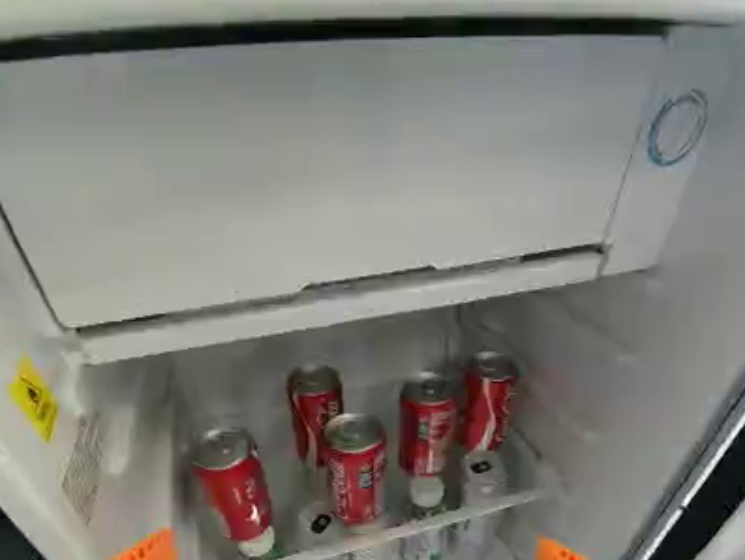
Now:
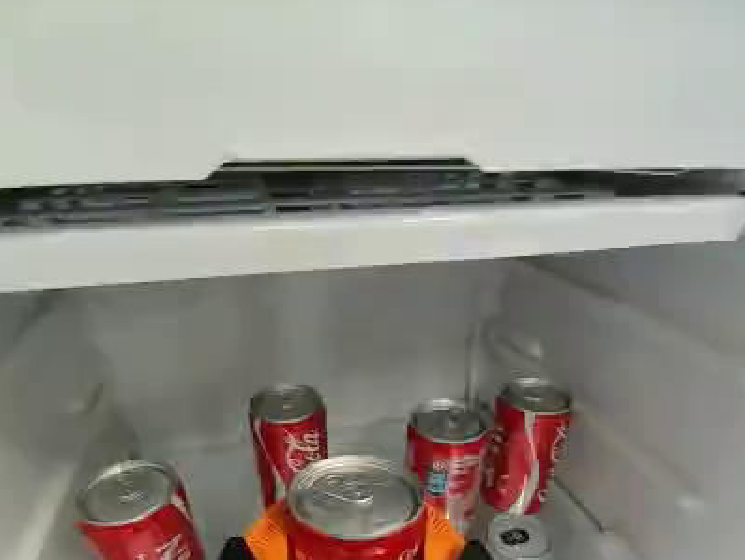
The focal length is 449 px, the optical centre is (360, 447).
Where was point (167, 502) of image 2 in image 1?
[249, 454]
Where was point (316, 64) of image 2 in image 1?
[353, 236]
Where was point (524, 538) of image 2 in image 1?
[488, 467]
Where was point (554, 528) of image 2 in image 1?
[509, 460]
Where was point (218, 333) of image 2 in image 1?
hidden
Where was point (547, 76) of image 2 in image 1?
[468, 222]
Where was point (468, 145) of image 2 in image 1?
[429, 258]
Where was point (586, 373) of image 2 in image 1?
[528, 346]
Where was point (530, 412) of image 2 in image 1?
[486, 379]
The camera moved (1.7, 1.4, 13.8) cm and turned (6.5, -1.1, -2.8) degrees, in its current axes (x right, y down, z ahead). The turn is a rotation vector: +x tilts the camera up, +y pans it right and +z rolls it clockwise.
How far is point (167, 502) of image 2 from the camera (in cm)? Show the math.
Same point in image 1: (249, 454)
Lens distortion: small
Corrected for the turn = (249, 454) rotated by (-6.5, 1.1, 2.8) degrees = (256, 500)
Parallax in x = 256 - 167 = 89 px
Pixels from centre = 256 - 360 = -104 px
Depth = (focal length × move right - pixels from centre × move ahead) / parallax = (449 × 1.7 - (-104) × 13.8) / 89 = (763.3 - (-1435.2)) / 89 = 2198.5 / 89 = 24.7 cm
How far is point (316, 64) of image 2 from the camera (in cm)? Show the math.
Same point in image 1: (353, 236)
Lens distortion: small
Corrected for the turn = (353, 236) rotated by (-6.5, 1.1, 2.8) degrees = (370, 295)
Parallax in y = 295 - 64 = 231 px
Pixels from centre = 295 - 447 = -152 px
Depth = (focal length × move down - pixels from centre × move ahead) / parallax = (449 × 1.4 - (-152) × 13.8) / 231 = (628.6 - (-2097.6)) / 231 = 2726.2 / 231 = 11.8 cm
